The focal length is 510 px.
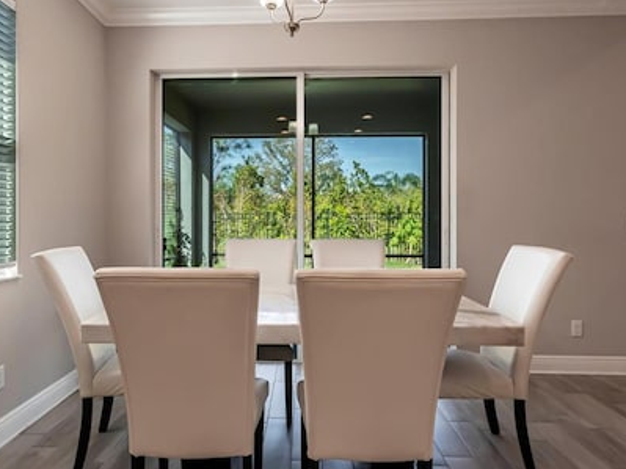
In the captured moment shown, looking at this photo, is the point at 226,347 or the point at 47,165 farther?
the point at 47,165

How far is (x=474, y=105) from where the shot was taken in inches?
151

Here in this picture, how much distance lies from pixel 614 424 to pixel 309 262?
7.16 feet

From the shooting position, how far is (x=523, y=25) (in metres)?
3.82

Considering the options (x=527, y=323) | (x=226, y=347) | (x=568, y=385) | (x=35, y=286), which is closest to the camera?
(x=226, y=347)

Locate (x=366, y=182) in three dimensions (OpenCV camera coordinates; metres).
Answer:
(0.41, -0.41, 4.08)

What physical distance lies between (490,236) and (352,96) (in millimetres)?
1497

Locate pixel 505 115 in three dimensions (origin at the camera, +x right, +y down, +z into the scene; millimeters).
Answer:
(1401, -872, 3831)

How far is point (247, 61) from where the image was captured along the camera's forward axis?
151 inches

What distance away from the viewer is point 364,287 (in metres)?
1.48

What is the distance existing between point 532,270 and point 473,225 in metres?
1.55

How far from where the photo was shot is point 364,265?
10.4 ft

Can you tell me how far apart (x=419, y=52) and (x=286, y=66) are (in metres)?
1.00

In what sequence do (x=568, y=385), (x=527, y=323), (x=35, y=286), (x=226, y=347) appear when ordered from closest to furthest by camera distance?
(x=226, y=347) < (x=527, y=323) < (x=35, y=286) < (x=568, y=385)

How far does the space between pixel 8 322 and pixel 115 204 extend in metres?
1.50

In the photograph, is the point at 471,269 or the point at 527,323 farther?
the point at 471,269

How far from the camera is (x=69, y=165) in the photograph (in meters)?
3.17

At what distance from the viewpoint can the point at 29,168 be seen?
2.68 meters

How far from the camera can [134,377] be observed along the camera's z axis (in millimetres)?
1559

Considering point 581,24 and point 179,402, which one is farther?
point 581,24

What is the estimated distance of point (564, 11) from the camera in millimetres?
3775

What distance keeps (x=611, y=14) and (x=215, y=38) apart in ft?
9.42

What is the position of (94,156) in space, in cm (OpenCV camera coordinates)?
(-157, -56, 357)
